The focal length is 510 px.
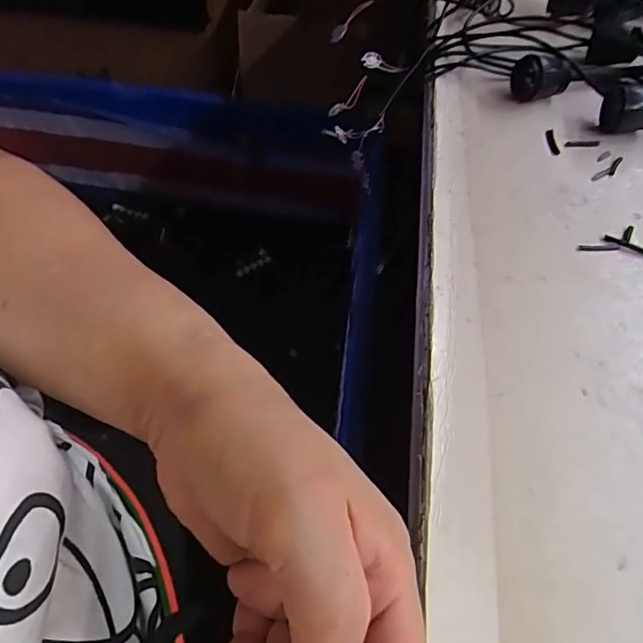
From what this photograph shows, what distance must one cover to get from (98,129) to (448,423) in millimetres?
939

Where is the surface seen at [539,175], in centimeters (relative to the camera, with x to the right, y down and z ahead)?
(13.1, -8.8, 30.6)

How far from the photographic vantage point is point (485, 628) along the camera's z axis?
17.7cm

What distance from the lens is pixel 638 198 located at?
0.304m

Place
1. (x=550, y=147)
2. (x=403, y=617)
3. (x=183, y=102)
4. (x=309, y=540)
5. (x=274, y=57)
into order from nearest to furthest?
(x=309, y=540), (x=403, y=617), (x=550, y=147), (x=274, y=57), (x=183, y=102)

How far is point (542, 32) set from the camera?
1.250ft

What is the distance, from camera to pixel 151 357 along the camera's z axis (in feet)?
0.542

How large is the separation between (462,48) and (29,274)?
332 mm

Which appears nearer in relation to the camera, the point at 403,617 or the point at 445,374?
the point at 403,617

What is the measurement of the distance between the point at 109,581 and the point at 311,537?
6.08 inches

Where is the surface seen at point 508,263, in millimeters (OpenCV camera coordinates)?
(99, -30, 267)

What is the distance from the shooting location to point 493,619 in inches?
7.03

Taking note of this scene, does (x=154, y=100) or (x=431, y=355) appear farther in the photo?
(x=154, y=100)

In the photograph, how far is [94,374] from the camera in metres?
0.185

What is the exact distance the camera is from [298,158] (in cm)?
89.4

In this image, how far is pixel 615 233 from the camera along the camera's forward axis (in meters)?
0.283

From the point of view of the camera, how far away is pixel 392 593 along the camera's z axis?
141 mm

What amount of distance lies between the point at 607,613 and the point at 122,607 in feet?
0.642

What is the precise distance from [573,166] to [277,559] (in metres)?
0.296

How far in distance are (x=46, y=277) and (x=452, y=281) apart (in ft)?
0.612

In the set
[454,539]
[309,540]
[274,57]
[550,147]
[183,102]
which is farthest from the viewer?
[183,102]

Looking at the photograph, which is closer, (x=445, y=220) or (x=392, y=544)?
(x=392, y=544)

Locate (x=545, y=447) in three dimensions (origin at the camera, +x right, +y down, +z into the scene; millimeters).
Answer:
(94, 53, 213)
